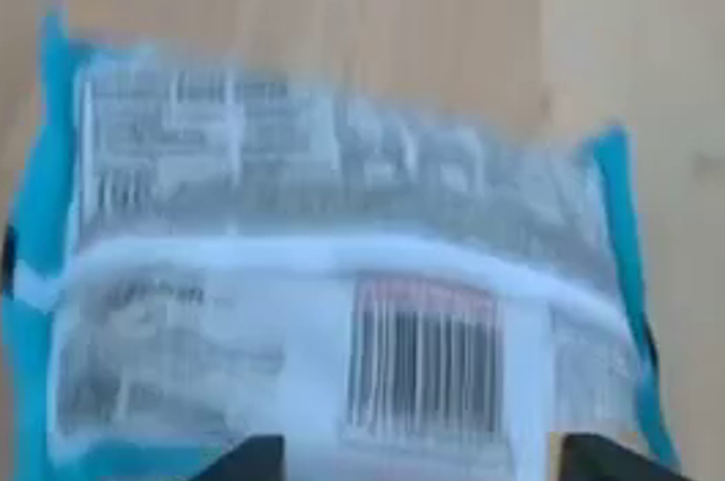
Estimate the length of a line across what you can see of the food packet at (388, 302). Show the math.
Real size ≈ 12.9 cm
Opposite edges: (1, 297), (643, 306)
Size in pixels = √((643 − 1)² + (306 − 297)²) = 642 px
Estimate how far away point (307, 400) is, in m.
0.15
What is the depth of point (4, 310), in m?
0.15
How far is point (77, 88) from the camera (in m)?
0.18
